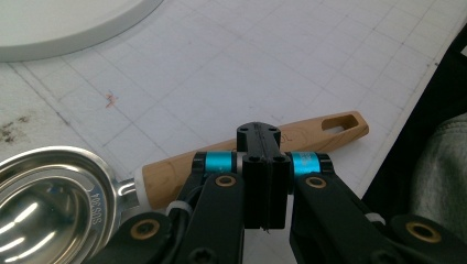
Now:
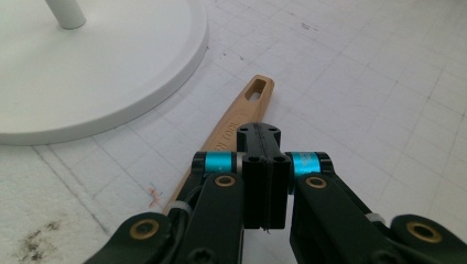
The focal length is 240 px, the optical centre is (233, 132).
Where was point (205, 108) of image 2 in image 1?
[163, 35]
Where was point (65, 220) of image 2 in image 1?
[34, 116]
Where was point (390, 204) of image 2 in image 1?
[318, 108]
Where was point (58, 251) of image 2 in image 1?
[27, 136]
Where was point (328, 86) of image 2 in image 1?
[280, 18]
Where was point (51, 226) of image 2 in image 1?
[21, 119]
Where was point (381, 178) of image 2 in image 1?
[314, 90]
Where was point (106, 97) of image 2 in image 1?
[73, 22]
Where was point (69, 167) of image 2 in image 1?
[40, 78]
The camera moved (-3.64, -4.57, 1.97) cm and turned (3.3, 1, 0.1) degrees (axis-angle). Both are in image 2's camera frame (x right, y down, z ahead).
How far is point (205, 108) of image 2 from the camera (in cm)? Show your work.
Same point in image 1: (163, 35)
Lens distortion: small
Without the rotation = (163, 35) rotated by (-3.3, -1, -0.1) degrees = (160, 50)
Disparity in y = 50 − 108 = -58 px
Pixels from centre = 50 − 132 = -82 px
Depth = (focal length × move down − pixels from centre × move ahead) ÷ disparity = (240 × (-4.57) − (-82) × 1.97) ÷ (-58) = (-1096.8 − (-161.54)) ÷ (-58) = -935.26 ÷ (-58) = 16.1 cm
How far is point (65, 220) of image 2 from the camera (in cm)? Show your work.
Same point in image 1: (34, 116)
Lens distortion: small
Without the rotation = (34, 116) rotated by (-3.3, -1, -0.1) degrees = (27, 130)
Disparity in y = 130 − 220 = -90 px
Pixels from centre = 130 − 132 = -2 px
Depth = (focal length × move down − pixels from centre × move ahead) ÷ disparity = (240 × (-4.57) − (-2) × 1.97) ÷ (-90) = (-1096.8 − (-3.94)) ÷ (-90) = -1092.86 ÷ (-90) = 12.1 cm
